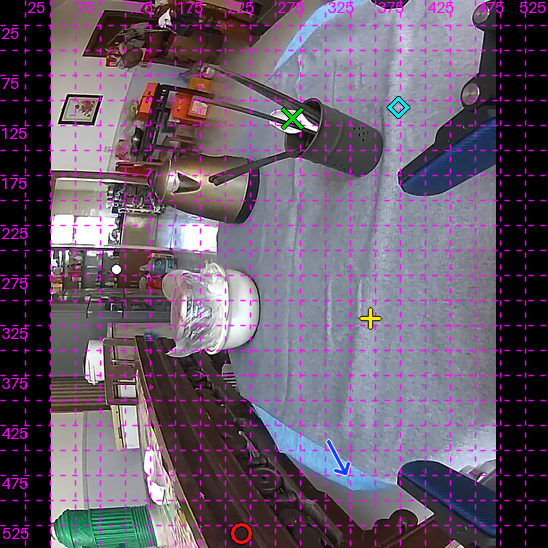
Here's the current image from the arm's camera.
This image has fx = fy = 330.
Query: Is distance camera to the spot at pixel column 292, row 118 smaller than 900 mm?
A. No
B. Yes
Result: B.
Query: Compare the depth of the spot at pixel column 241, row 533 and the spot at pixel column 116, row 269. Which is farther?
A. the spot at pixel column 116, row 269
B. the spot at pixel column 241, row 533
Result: A.
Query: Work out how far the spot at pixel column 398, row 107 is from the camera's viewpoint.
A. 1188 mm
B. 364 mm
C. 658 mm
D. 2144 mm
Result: B.
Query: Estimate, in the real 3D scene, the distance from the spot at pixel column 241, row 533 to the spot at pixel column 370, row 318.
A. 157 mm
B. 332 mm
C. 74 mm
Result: B.
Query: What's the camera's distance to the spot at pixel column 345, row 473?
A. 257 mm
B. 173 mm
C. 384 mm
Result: C.
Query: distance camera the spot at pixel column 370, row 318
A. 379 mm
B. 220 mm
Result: A.
